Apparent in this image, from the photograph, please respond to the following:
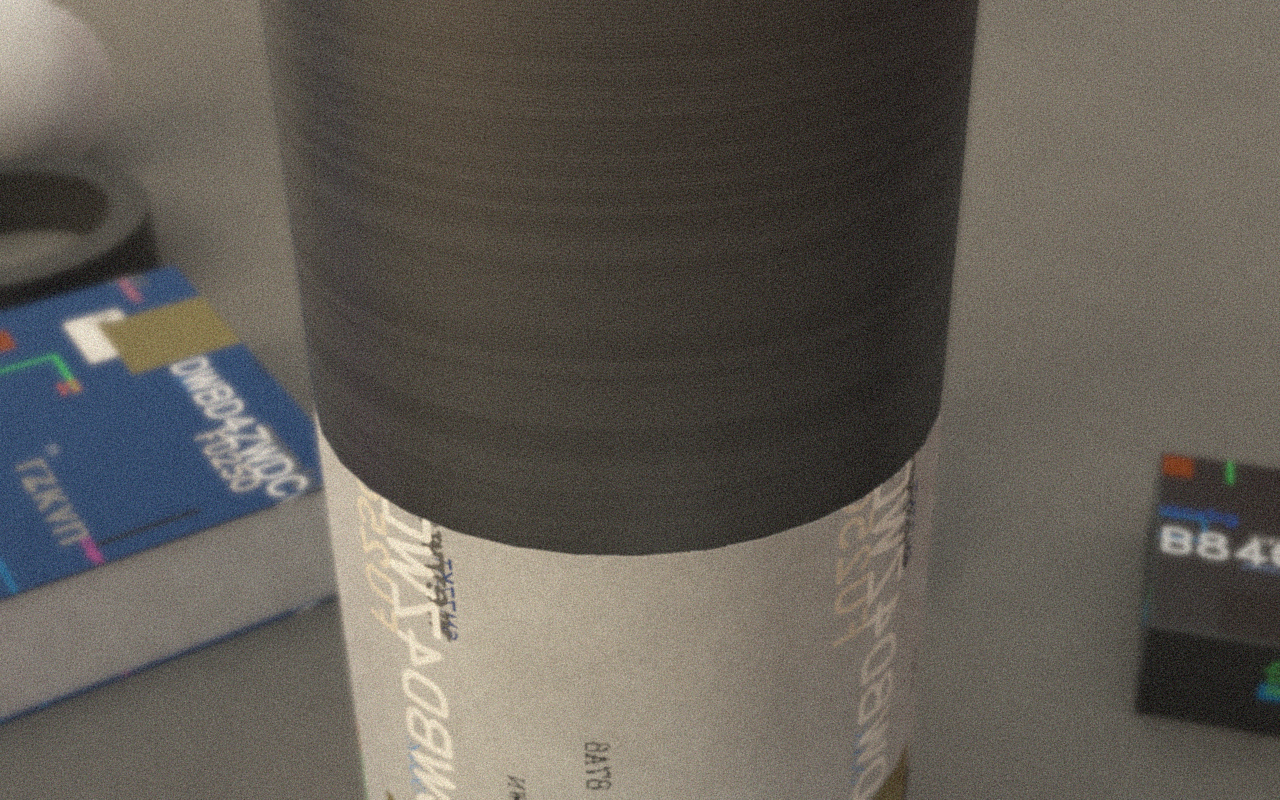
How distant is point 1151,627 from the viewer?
1.287 feet

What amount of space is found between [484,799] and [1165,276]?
0.418m

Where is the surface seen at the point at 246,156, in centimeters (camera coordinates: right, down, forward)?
(-15.6, -9.6, 68.4)

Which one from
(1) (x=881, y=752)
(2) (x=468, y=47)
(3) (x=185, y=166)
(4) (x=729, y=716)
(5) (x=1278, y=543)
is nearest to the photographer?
(2) (x=468, y=47)

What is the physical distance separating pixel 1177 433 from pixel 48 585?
31.5cm

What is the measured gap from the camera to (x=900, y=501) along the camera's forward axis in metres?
0.225

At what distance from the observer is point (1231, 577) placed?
0.406 m

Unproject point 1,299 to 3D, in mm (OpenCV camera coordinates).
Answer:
(-202, -32, 547)

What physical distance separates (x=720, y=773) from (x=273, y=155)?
504mm

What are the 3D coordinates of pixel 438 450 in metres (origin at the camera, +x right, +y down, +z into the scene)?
(-0.024, 0.006, 0.206)

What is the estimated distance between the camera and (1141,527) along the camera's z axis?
469 mm

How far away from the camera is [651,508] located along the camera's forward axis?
20.3 cm

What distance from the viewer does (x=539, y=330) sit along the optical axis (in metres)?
0.192

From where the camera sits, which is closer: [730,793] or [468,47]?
[468,47]

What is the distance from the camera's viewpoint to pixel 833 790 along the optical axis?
0.792ft

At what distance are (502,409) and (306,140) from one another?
3.8 centimetres

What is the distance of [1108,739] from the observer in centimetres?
40.0

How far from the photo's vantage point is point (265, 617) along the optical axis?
440 millimetres

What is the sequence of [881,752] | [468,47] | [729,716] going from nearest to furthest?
[468,47] → [729,716] → [881,752]

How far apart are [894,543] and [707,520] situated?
1.33 inches

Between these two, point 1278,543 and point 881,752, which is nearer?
point 881,752

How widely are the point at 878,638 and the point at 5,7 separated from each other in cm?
51.7

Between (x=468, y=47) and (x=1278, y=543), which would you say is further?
(x=1278, y=543)
